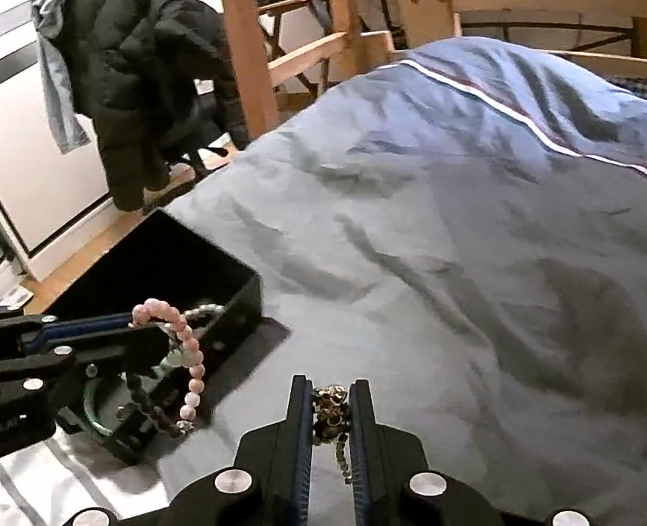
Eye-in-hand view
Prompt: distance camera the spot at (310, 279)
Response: 39.1cm.

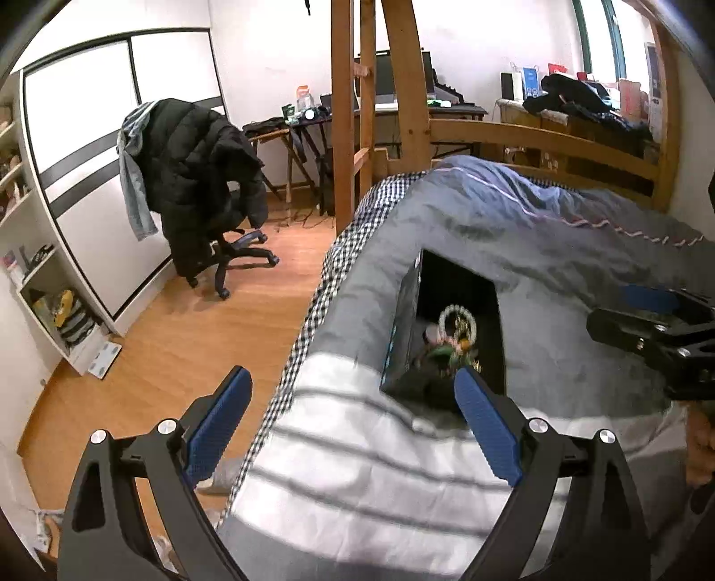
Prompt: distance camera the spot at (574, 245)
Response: 43.6cm.

